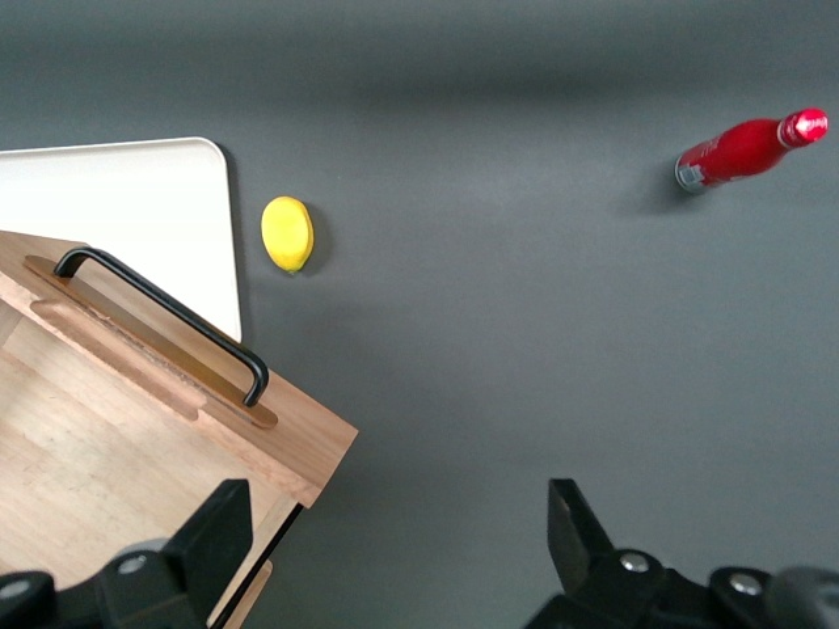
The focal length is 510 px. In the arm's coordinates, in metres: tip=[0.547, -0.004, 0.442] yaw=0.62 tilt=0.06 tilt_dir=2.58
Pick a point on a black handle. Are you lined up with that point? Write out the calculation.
Black handle: pixel (68, 265)
Spot straight below the gripper: (429, 332)
Gap right in the image ~ -0.208 m
Gap up in the image ~ 0.076 m
Image right, in the arm's axes = (cos(yaw), sin(yaw)) = (cos(0.62), sin(0.62)) = (0.814, 0.581)
Image up, in the arm's axes = (-sin(yaw), cos(yaw)) = (-0.581, 0.814)
Move = gap right * image right + gap up * image up = -0.208 * (0.814, 0.581) + 0.076 * (-0.581, 0.814) = (-0.213, -0.059) m
Target = tip + move = (0.547, -0.004) + (-0.213, -0.059) = (0.334, -0.063) m
Distance to move = sqrt((-0.213)**2 + (-0.059)**2) = 0.221 m
Lined up (within 0.02 m)? 0.221 >= 0.02, so no
